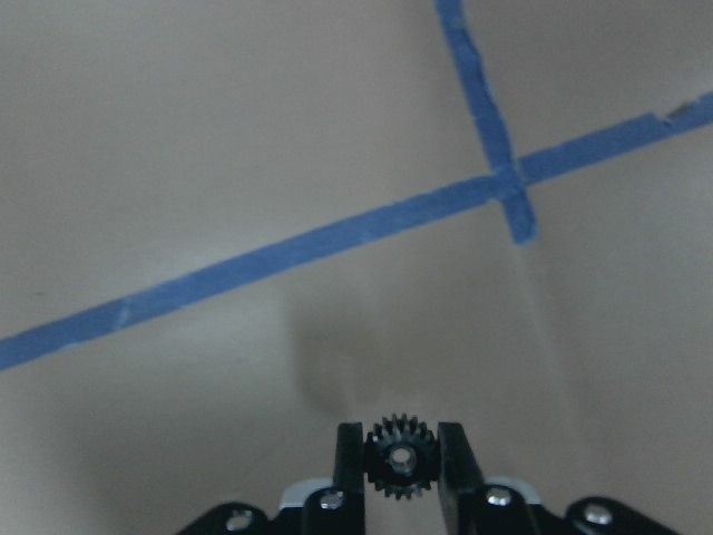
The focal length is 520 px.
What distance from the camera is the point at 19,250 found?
17.3 centimetres

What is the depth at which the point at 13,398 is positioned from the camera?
0.18 meters

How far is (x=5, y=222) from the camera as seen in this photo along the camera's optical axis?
172 millimetres

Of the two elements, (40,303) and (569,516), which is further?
(40,303)

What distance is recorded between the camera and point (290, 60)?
16.9 centimetres

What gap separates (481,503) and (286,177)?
114 millimetres

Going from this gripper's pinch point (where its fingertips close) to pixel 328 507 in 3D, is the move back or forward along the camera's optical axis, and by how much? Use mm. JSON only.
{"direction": "back", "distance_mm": 50}

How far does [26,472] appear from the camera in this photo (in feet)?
0.59

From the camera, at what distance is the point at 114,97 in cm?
16.9

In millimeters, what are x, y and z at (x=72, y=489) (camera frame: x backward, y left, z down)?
(-182, 101, 78)

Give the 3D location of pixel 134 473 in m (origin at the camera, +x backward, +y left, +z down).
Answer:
(-0.182, 0.079, 0.072)

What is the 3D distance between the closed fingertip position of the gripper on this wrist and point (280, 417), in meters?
0.05

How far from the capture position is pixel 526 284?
17.9cm

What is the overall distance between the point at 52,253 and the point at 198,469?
0.294ft

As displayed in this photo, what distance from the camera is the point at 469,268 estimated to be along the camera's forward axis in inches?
7.00

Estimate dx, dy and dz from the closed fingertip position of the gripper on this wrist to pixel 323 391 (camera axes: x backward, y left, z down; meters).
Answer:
(-0.020, 0.025, -0.015)

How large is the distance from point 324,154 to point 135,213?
0.07 meters

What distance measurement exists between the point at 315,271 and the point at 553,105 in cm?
9.7

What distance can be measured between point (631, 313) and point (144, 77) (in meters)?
0.18

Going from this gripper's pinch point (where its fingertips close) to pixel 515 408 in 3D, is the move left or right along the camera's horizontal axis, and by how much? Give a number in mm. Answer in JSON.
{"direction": "right", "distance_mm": 43}

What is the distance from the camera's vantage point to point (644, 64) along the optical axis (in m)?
0.17

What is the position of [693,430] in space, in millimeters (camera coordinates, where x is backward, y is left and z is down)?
(-186, -121, 58)

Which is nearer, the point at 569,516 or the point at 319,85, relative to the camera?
the point at 569,516

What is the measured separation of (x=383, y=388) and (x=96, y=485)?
107 millimetres

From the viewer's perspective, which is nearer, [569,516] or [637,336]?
[569,516]
